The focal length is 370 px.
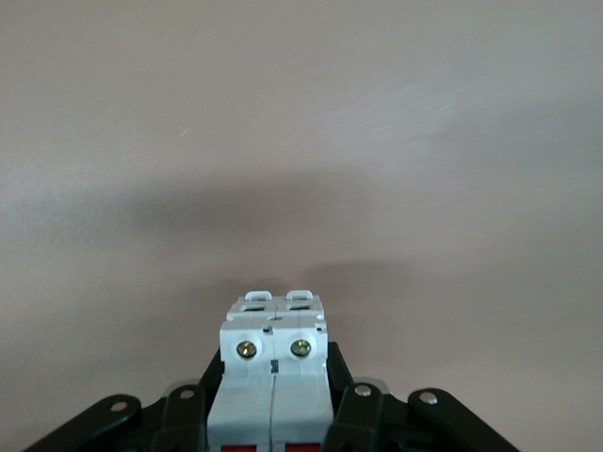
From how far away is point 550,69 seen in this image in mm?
175

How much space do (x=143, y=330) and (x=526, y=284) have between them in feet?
0.690

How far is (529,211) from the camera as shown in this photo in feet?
0.612

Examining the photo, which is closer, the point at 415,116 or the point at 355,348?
the point at 415,116

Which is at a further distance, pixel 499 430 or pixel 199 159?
pixel 499 430

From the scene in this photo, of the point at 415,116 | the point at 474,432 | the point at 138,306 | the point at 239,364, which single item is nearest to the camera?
the point at 474,432

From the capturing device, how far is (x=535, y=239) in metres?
0.189

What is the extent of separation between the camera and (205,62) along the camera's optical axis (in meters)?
0.179

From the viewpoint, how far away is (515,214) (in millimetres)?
187

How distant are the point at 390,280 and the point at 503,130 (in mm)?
94

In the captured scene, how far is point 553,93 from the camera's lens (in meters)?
0.177

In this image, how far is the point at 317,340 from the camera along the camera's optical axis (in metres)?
0.128

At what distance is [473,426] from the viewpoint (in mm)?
97

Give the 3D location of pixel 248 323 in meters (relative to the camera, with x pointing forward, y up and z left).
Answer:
(0.133, -0.035, 0.020)

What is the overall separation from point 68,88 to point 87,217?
66 millimetres

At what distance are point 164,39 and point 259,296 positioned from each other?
5.25 inches

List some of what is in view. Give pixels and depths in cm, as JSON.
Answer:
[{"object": "white-grey circuit breaker", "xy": [272, 348], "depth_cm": 12.7}]

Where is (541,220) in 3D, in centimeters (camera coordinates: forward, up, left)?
(18.7, 0.3, -12.3)
